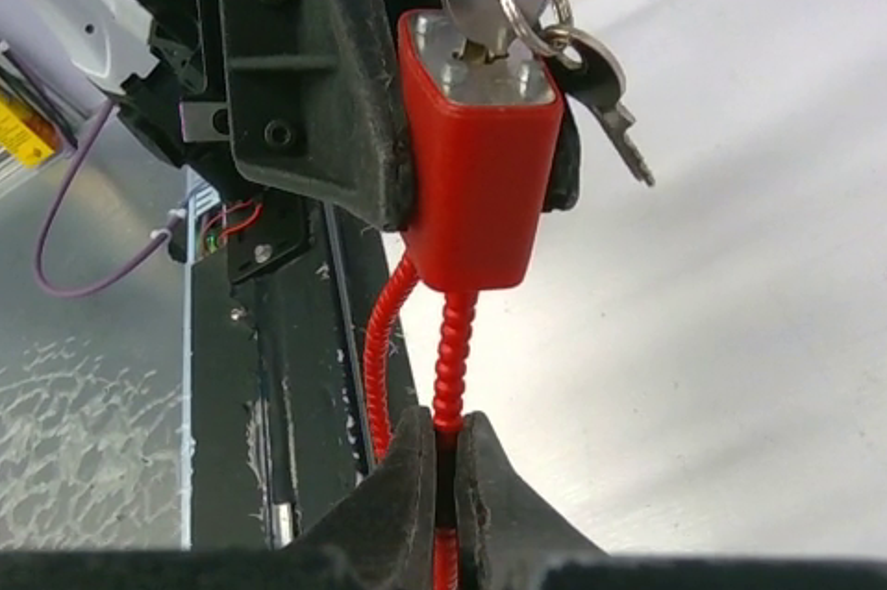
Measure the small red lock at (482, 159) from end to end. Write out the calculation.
Real span ≈ 3.2 cm
Edge pixels: (480, 60), (485, 289)
Apparent span = √((485 − 480)² + (289 − 60)²) = 229 px
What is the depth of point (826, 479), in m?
0.30
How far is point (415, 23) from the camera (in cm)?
10.0
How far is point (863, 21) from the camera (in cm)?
40.3
